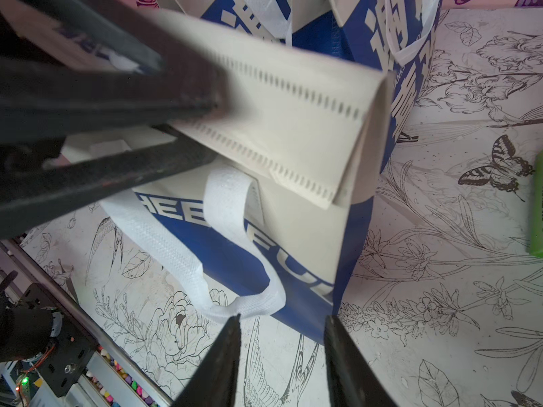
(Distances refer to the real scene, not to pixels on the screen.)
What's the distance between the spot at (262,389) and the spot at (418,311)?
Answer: Just about 19.5cm.
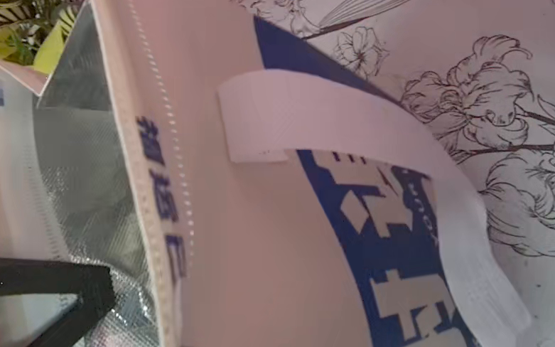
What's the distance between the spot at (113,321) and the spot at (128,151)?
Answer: Just about 12.5cm.
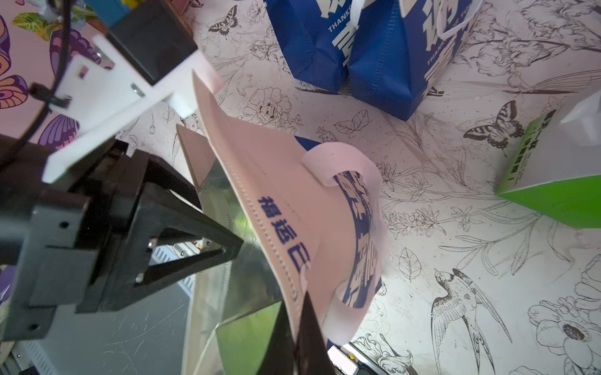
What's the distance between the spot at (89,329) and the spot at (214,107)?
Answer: Just about 67.8cm.
